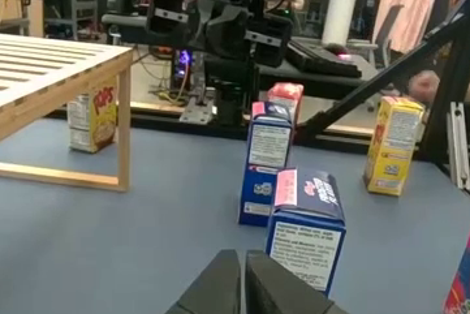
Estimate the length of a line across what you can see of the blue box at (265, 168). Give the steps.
Actual span ≈ 13.2 cm
Endpoints: (258, 224), (274, 103)
Span in the image = √((274 − 258)² + (224 − 103)²) = 122 px
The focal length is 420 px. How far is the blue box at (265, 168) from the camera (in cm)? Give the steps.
Distance from the camera = focal length × actual span ÷ span in the image = 420 × 13.2 ÷ 122 = 45.4 cm
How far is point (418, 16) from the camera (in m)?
4.63
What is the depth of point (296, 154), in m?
0.70
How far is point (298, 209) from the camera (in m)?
0.24
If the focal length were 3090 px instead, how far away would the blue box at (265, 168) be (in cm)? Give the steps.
Distance from the camera = focal length × actual span ÷ span in the image = 3090 × 13.2 ÷ 122 = 334.3 cm
